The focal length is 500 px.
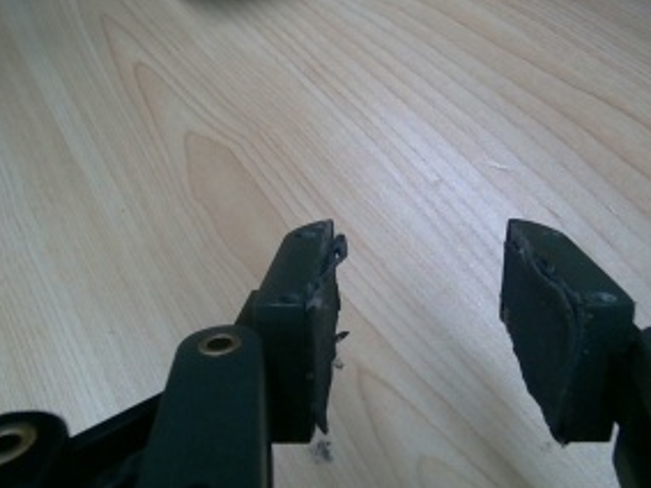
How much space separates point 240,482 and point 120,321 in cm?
15.6

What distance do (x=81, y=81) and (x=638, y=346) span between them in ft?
0.882

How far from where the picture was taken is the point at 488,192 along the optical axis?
167 millimetres

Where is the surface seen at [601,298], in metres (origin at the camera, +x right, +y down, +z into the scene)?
(0.040, 0.008, 0.068)

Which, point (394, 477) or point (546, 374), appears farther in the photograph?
point (394, 477)

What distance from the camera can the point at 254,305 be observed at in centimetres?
7.5

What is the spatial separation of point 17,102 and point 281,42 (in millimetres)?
140

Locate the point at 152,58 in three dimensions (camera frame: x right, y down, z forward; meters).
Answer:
(-0.082, -0.090, 0.249)

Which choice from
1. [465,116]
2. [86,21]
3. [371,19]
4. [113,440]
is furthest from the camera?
[86,21]

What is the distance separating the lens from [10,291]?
8.41 inches

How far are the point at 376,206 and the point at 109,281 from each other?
0.106m

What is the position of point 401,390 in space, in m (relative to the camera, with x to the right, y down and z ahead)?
(0.023, 0.044, 0.149)

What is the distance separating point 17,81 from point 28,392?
0.168 meters

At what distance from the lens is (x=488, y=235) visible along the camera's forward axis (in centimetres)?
16.1

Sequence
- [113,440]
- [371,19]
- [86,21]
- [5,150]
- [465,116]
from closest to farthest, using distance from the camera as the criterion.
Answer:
1. [113,440]
2. [465,116]
3. [371,19]
4. [5,150]
5. [86,21]

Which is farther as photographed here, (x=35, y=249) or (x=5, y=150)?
(x=5, y=150)

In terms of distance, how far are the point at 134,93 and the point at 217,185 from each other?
0.076 metres

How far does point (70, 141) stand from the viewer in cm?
24.1

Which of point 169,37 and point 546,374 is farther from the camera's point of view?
point 169,37

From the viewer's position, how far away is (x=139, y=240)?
20.4 centimetres

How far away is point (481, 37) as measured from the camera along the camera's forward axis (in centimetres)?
19.6

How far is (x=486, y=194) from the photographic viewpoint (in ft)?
0.547

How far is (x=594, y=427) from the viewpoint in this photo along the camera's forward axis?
7.3 centimetres
